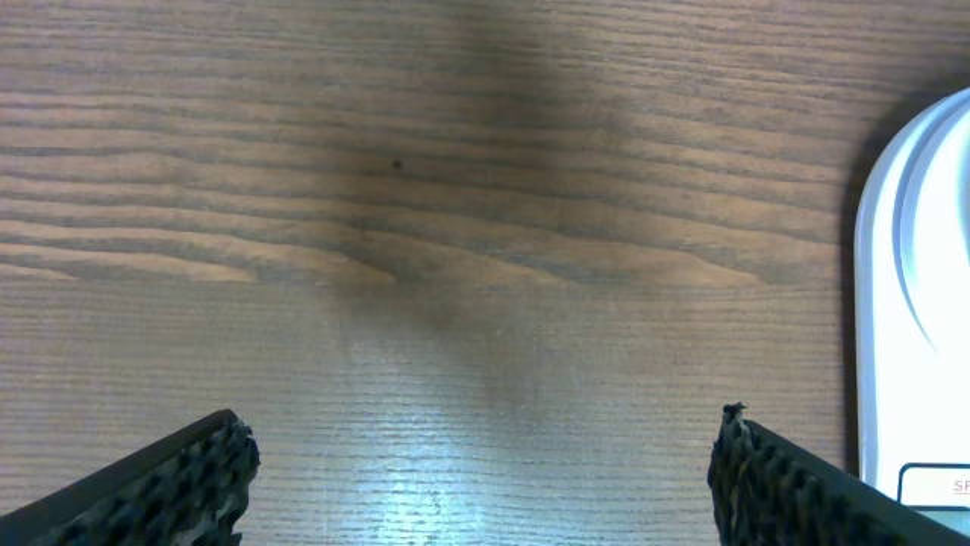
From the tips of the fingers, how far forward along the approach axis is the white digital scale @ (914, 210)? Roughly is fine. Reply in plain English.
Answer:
0.11 meters from the fingertips.
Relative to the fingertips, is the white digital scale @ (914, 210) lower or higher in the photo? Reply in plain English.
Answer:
In the photo, the white digital scale @ (914, 210) appears higher than the fingertips.
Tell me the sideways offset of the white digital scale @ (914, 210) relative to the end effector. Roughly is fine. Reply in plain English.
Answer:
Close to 0.17 meters right.
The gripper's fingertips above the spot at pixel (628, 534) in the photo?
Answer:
Yes.
